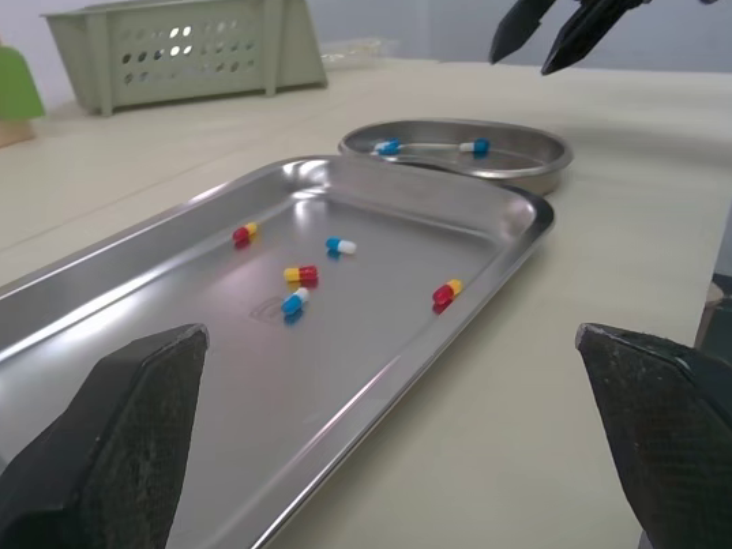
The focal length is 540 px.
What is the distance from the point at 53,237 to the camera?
36.2cm

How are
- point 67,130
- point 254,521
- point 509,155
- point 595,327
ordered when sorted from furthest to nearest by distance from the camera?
point 67,130 → point 509,155 → point 254,521 → point 595,327

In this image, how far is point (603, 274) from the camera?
284mm

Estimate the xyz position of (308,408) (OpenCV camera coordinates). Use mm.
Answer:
(-23, 53, 210)

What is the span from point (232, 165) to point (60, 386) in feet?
0.901

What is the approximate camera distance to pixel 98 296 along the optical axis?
0.937 feet

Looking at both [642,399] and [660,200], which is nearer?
[642,399]

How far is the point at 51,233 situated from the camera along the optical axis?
14.45 inches

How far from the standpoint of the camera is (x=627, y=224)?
0.331 meters

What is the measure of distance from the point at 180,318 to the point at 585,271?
0.213 m

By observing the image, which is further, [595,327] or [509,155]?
[509,155]

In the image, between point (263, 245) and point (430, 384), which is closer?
point (430, 384)

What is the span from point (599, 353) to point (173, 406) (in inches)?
2.89

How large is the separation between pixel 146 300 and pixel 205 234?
2.67 inches

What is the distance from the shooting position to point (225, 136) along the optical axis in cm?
53.6

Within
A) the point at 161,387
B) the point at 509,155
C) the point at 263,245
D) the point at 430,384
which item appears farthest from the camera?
the point at 509,155

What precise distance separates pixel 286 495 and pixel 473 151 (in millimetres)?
358

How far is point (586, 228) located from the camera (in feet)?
1.081

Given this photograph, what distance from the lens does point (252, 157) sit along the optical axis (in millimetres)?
477

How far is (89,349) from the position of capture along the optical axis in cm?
25.1

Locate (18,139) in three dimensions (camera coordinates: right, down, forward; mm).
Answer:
(-378, -147, 570)

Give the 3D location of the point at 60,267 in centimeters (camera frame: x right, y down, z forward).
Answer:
(-16.0, -0.4, 27.4)

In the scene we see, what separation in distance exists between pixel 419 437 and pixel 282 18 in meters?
0.572
